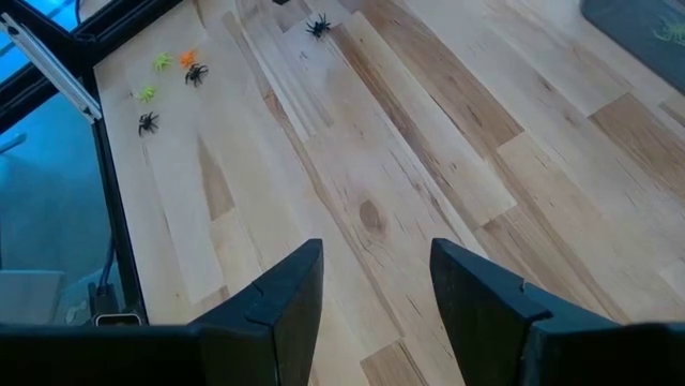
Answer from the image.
How far to go forward till I'm level with the black spider at [322, 26]?
A. 69 cm B. 36 cm C. 132 cm
Answer: B. 36 cm
How far across, left or right, is the black spider at [322, 26] from the jaws?
A. 4 cm to the right B. 4 cm to the left
Answer: B. 4 cm to the left
